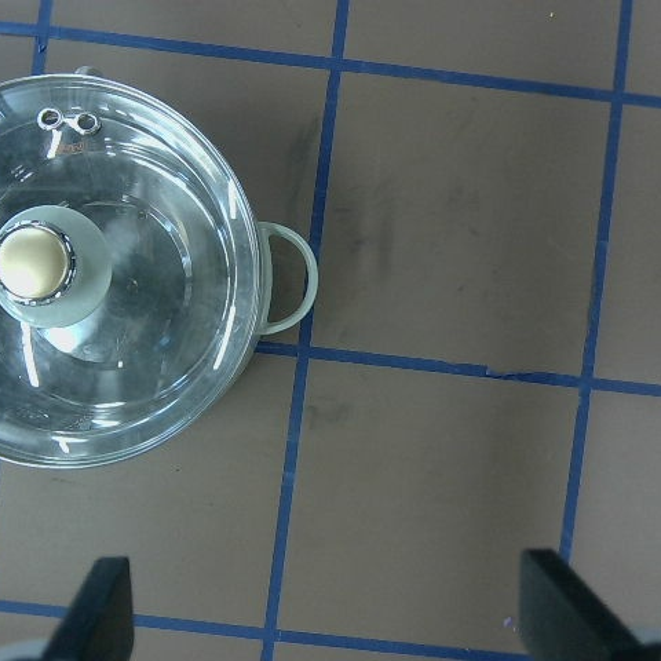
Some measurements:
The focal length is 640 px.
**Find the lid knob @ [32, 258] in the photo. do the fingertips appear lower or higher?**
Lower

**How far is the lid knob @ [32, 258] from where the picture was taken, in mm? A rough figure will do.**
327 mm

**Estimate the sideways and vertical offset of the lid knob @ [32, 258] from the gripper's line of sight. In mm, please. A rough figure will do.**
Left by 136 mm and up by 80 mm

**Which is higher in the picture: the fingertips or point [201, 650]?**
The fingertips

